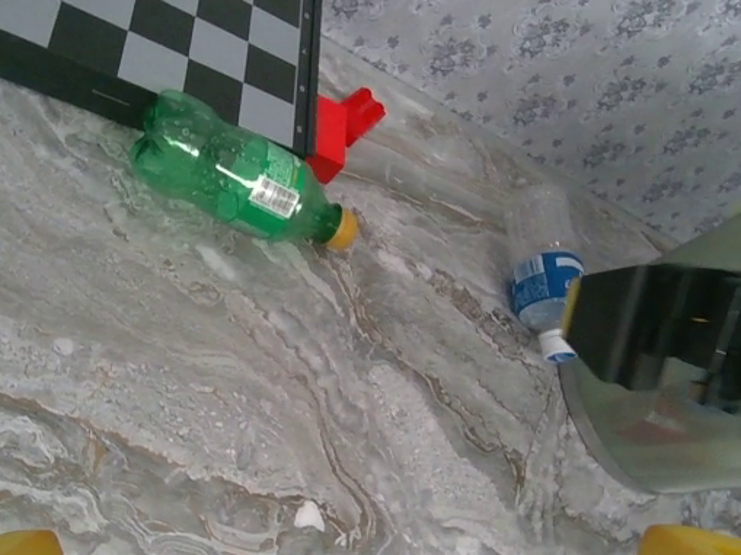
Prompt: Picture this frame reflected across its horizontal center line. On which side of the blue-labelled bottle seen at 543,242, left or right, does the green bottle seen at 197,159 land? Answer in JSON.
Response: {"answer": "left"}

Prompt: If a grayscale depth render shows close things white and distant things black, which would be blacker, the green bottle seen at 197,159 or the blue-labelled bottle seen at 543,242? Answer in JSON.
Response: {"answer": "the blue-labelled bottle"}

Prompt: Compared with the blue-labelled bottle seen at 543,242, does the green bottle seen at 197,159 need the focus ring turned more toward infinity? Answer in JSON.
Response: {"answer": "no"}

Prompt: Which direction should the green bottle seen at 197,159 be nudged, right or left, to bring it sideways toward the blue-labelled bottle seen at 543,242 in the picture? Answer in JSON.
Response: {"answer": "right"}

